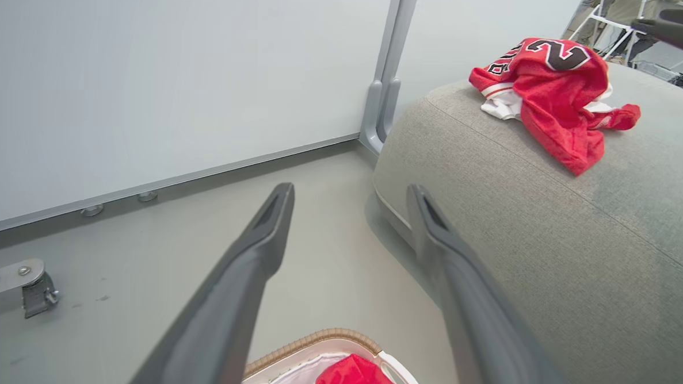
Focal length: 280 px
What depth would a depth sensor at the camera report for the spot at (636, 310)?
288 mm
does the spot at (189, 267) exceed 1000 mm in distance from the camera
no
distance from camera to the spot at (37, 187)?
438 mm
What's the distance between the spot at (380, 140) and the spot at (636, 310)?
647 mm
